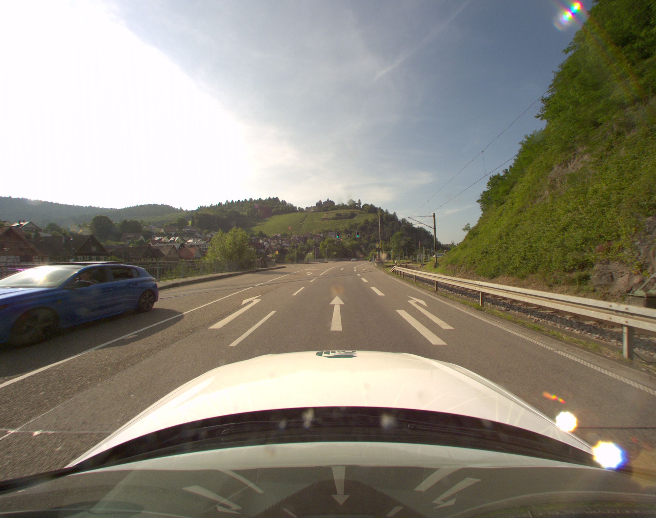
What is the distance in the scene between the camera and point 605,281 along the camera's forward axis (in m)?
9.91

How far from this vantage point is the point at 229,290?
1214 cm

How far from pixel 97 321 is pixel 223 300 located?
3.93 meters

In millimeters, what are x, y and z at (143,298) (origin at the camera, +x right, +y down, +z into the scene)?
(-5413, 1140, 7010)

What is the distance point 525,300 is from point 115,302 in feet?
32.3

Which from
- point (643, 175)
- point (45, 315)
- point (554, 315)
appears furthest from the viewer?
point (643, 175)

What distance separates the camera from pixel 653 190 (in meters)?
9.43

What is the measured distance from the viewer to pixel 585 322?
576cm

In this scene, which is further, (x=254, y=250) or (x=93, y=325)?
(x=254, y=250)

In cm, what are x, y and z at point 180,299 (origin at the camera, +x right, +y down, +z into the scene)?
(-592, 162, 958)

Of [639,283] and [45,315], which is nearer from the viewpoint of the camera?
[45,315]

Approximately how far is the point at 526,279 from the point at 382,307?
1115 centimetres

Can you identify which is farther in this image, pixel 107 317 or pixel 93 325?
pixel 107 317

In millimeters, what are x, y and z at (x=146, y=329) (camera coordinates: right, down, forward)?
(-4110, 1568, 5436)

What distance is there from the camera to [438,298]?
31.4 ft

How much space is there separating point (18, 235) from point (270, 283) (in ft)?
245

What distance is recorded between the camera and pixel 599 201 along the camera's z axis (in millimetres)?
12410

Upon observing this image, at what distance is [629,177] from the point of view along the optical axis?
11249 millimetres

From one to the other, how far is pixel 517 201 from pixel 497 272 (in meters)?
15.1

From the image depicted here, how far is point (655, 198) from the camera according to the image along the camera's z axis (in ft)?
30.2

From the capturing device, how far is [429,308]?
7579mm

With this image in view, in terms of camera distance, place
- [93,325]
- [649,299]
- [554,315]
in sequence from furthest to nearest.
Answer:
1. [649,299]
2. [554,315]
3. [93,325]

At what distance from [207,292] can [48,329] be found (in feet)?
23.5
